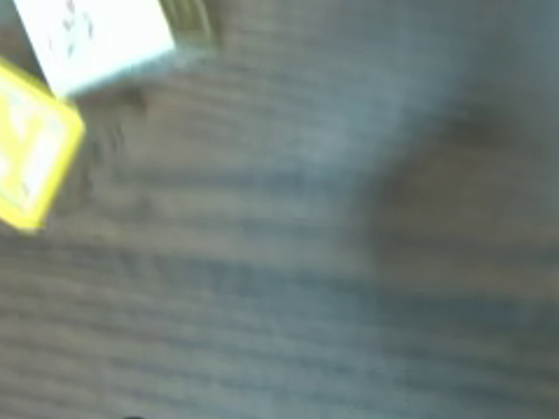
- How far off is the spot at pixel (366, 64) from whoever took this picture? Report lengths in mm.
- 176 millimetres
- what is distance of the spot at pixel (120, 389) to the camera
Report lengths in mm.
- 210 millimetres
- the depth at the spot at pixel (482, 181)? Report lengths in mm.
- 175 millimetres
